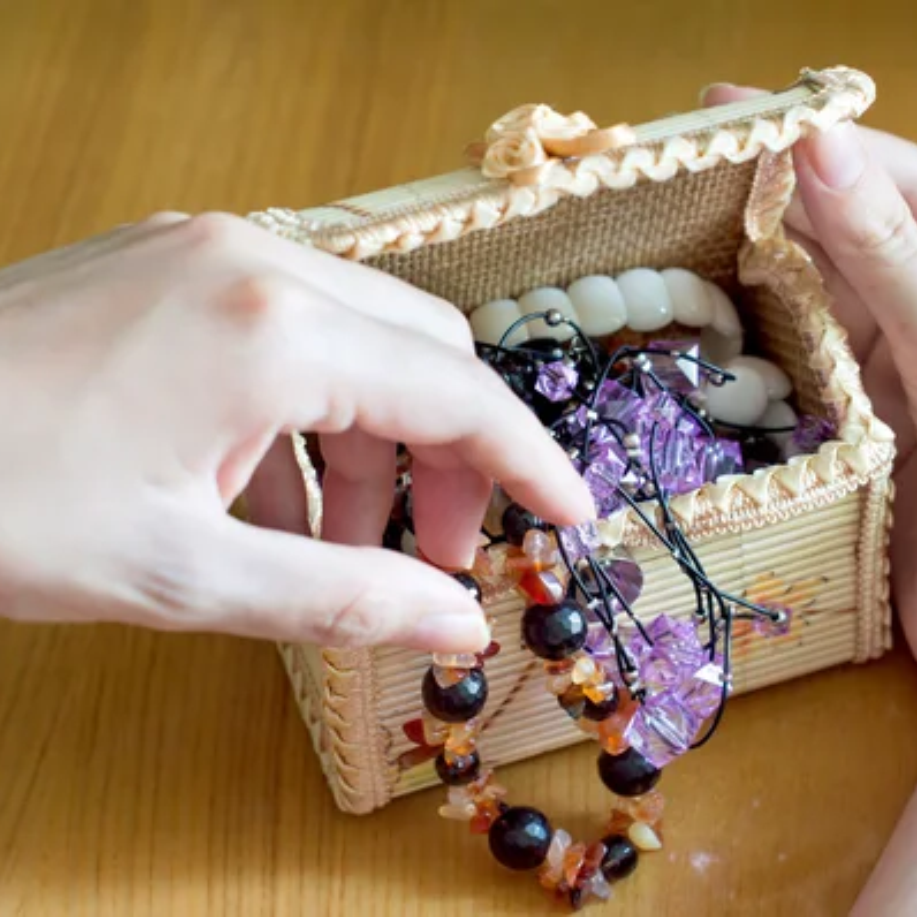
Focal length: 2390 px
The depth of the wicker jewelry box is 597 mm.
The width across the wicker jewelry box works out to 177 mm.
